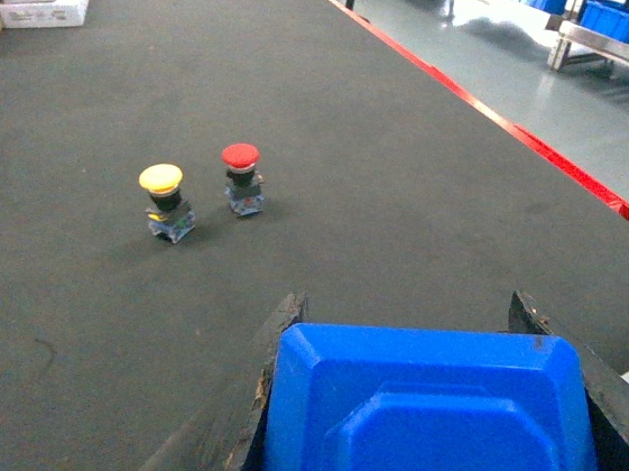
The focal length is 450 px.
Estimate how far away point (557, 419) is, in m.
0.068
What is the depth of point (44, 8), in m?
0.937
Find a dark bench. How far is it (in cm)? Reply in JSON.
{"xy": [370, 147], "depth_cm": 67.8}
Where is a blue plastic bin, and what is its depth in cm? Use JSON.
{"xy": [426, 405], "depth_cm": 5.9}
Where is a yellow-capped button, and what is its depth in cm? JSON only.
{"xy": [166, 201], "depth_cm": 45.4}
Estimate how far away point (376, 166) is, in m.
0.638
